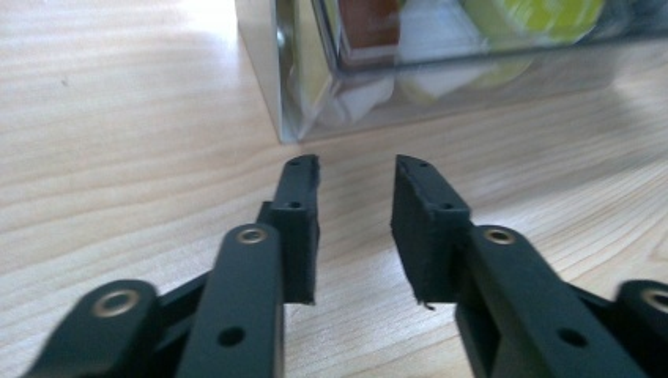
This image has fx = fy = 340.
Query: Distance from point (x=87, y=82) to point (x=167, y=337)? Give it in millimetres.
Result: 195 mm
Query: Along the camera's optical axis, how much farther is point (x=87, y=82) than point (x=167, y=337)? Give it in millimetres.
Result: 133 mm
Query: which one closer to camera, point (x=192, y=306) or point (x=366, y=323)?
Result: point (x=192, y=306)
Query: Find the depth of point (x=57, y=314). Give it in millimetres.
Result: 129 mm
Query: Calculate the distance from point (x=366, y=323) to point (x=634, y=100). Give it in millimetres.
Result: 271 mm
